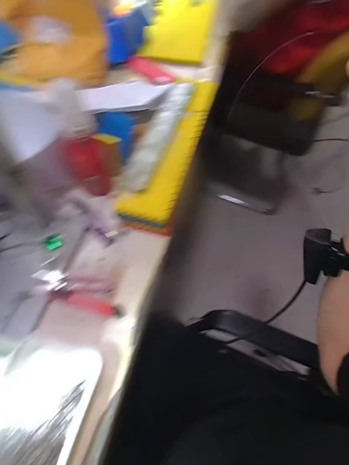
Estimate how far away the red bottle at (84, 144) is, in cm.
40.8
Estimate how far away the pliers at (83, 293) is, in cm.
38.1
